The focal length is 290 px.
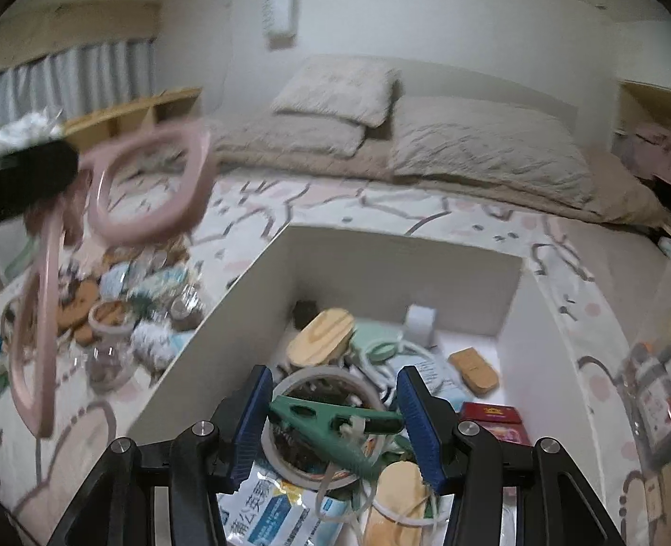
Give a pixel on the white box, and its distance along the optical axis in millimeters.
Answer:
[405,261], 302 millimeters

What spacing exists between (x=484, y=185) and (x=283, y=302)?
683 millimetres

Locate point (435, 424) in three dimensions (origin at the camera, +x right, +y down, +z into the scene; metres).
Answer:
(0.030, 0.045, 0.075)

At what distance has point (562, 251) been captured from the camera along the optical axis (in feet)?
1.563

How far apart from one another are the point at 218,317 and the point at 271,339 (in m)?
0.106

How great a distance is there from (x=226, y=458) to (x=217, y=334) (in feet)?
0.484

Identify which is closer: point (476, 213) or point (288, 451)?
point (288, 451)

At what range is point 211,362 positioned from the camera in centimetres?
19.1

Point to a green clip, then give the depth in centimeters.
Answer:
[334, 422], 9.5 centimeters

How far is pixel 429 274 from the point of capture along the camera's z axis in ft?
0.988

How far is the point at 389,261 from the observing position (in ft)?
1.003

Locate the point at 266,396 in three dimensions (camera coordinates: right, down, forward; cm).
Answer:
(-2.6, 4.6, 10.1)

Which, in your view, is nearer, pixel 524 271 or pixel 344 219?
pixel 524 271

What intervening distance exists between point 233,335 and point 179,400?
0.074 metres

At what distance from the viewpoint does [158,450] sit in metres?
0.061

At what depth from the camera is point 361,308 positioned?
0.344m

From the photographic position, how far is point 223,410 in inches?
3.19

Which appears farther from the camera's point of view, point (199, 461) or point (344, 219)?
point (344, 219)

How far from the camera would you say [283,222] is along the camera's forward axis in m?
0.560
